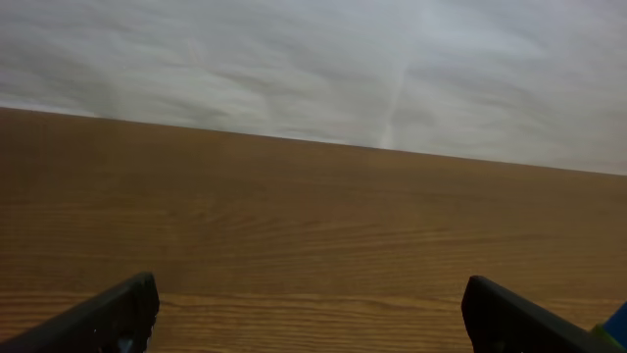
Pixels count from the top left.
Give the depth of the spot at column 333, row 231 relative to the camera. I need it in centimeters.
40.7 centimeters
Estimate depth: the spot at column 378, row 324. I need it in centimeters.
29.8 centimeters
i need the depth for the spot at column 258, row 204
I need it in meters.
0.432 meters
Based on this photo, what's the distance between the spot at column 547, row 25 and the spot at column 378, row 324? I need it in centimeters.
62.4 centimeters
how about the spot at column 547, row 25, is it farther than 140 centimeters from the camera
no
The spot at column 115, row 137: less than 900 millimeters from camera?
yes
